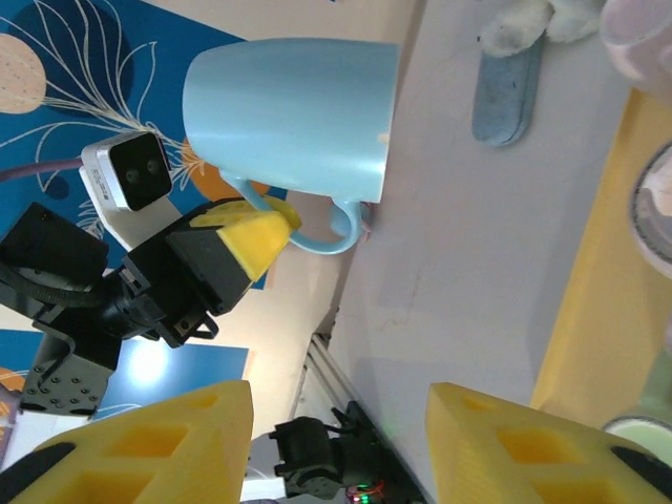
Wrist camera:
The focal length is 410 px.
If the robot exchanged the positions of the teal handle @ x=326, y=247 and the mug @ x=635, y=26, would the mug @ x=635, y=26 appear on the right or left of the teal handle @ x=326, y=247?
left
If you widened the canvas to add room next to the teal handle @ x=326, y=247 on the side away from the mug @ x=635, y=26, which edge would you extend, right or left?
left
